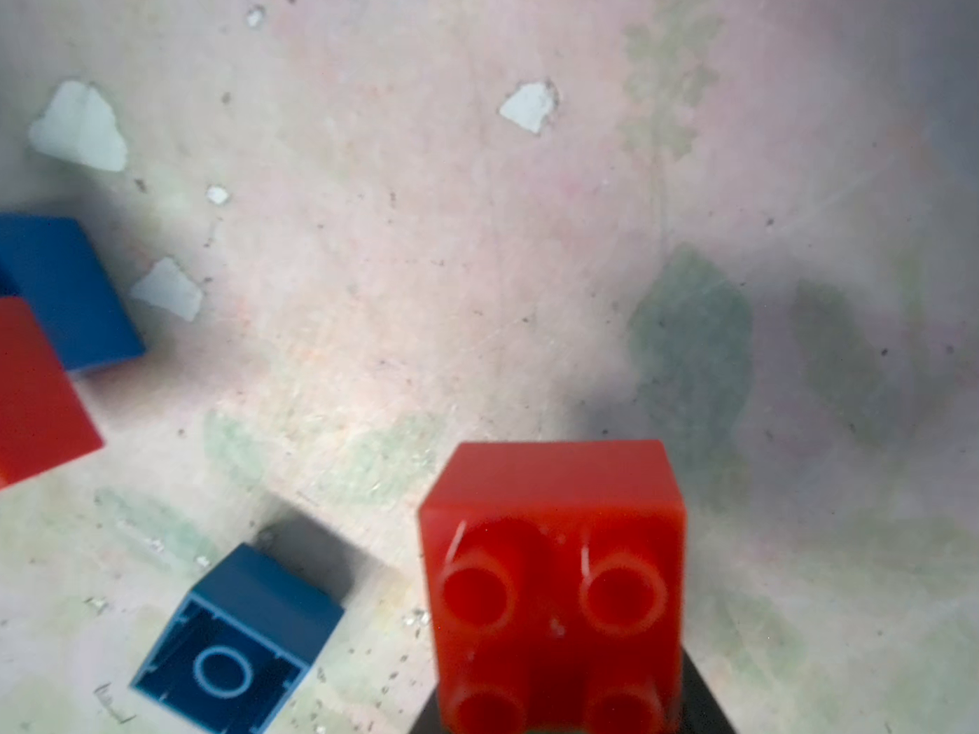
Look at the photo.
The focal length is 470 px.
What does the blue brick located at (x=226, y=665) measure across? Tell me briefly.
Somewhere near 3.2 cm.
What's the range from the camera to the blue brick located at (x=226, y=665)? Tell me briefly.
About 11.6 cm.
